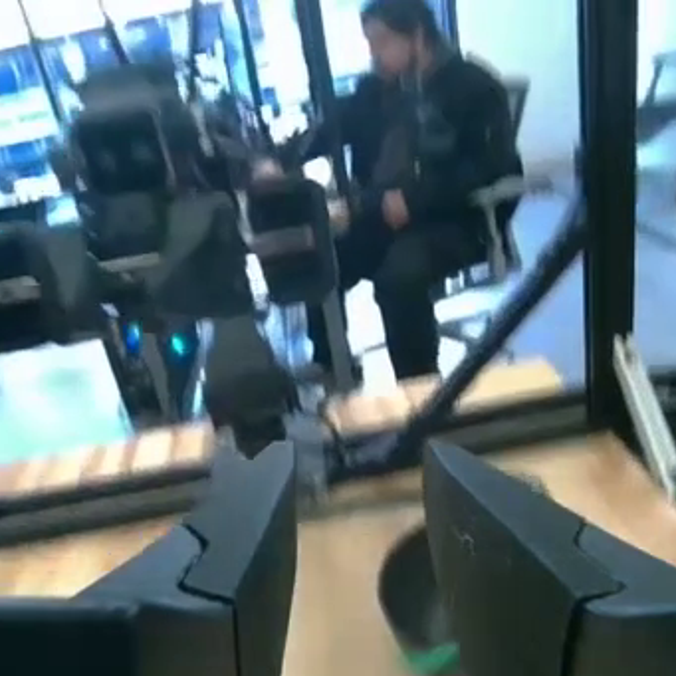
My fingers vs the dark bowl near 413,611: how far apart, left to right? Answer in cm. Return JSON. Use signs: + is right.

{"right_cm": 6.9}

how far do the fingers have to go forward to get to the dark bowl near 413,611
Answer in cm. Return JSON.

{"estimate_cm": 28.7}

